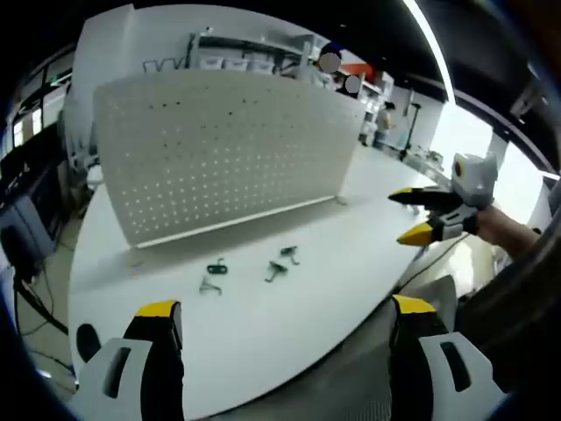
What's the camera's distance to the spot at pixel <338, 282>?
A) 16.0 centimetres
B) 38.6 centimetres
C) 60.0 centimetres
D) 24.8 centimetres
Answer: B
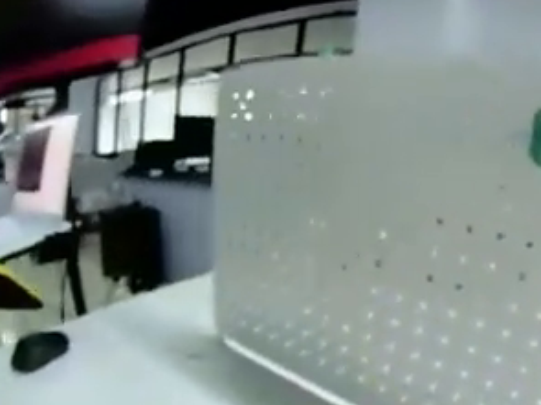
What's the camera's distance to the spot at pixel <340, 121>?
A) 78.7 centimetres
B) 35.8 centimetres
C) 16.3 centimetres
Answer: B
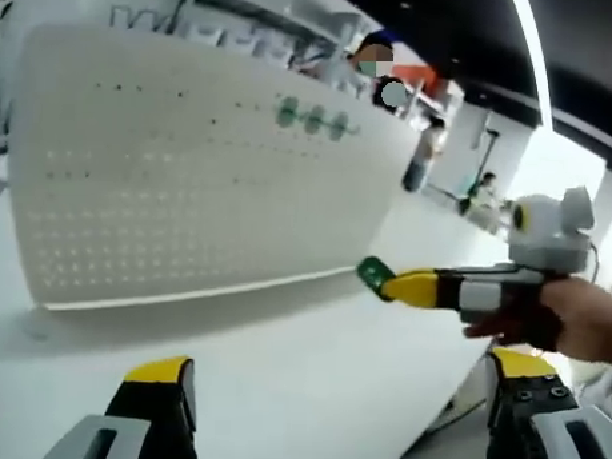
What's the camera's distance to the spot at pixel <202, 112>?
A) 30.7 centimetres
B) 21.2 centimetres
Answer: A
